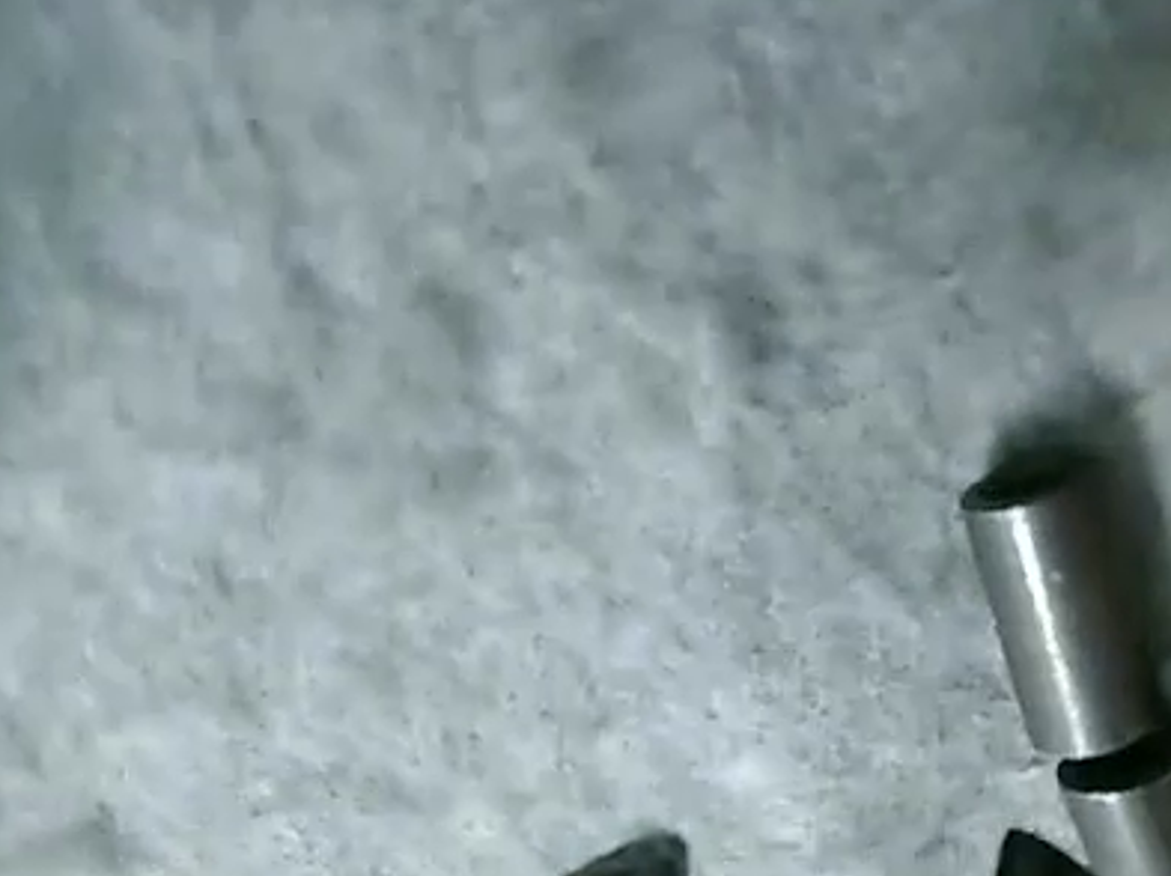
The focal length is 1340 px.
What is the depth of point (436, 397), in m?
0.181
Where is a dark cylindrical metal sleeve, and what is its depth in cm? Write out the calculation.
Position in the image: (1035, 528)
Edges: (1023, 472), (1101, 756)
Size in the image = sqrt((1101 - 1023)**2 + (756 - 472)**2) = 295 px
Actual size ~ 3.8 cm
Depth = focal length * actual size / size in the image = 1340 * 3.8 / 295 = 17.3 cm
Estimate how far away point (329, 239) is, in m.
0.174
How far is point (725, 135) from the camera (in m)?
0.163
